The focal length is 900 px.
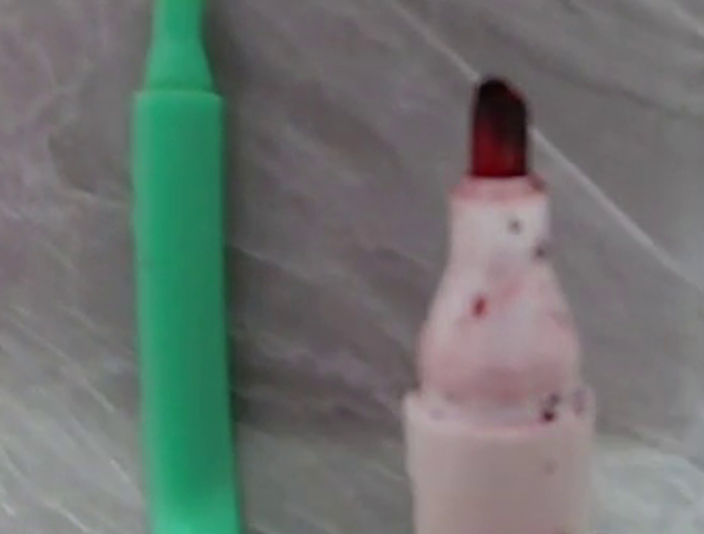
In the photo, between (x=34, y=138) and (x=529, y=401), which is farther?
(x=34, y=138)

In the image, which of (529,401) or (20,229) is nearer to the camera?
(529,401)

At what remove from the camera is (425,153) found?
5.46 inches

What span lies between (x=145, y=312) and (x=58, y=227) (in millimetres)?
29

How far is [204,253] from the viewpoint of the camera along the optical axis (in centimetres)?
13.6

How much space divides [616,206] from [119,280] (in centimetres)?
8.4

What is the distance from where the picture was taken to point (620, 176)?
0.133m

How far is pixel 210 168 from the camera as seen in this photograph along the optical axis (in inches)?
5.37

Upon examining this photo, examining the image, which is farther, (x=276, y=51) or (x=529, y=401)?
(x=276, y=51)

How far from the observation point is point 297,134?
0.143m

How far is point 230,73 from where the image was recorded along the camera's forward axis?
14.4cm

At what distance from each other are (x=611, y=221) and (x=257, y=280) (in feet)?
0.188

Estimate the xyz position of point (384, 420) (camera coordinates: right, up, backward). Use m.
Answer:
(0.005, -0.025, -0.144)

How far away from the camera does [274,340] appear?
0.479 feet

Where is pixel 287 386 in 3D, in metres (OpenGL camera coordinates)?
(-0.011, -0.020, -0.146)

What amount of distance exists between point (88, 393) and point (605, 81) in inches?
4.08

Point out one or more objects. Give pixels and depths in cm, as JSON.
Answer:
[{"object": "pen", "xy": [497, 448], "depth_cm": 6.4}]

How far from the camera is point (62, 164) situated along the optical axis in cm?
15.2
